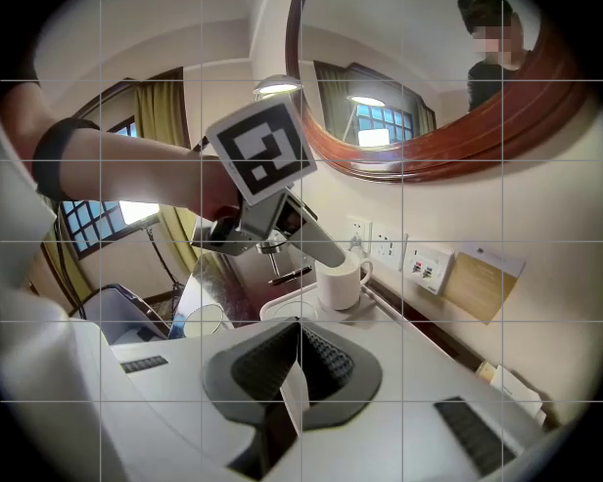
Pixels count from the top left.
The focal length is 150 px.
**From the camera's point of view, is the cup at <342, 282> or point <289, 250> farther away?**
Point <289, 250>

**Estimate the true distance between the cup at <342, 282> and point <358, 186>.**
9.7 in

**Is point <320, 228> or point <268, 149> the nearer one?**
Point <268, 149>

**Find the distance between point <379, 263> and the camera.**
13.7 in

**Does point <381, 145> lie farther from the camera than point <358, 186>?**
No

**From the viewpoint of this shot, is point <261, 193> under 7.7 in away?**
Yes

